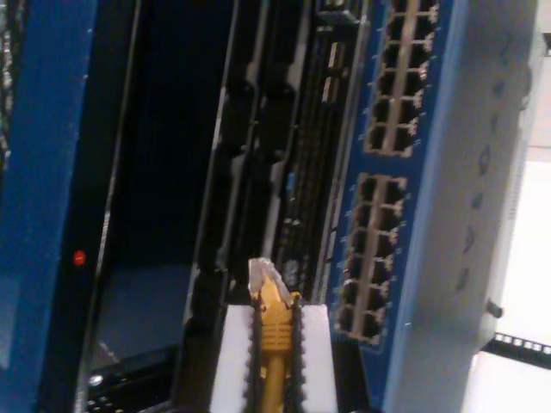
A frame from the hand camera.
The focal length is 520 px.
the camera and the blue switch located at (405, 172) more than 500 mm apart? No.
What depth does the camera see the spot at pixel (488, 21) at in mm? 311
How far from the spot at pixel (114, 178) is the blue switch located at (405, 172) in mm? 217
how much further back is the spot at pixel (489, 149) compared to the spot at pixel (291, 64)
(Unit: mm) 79
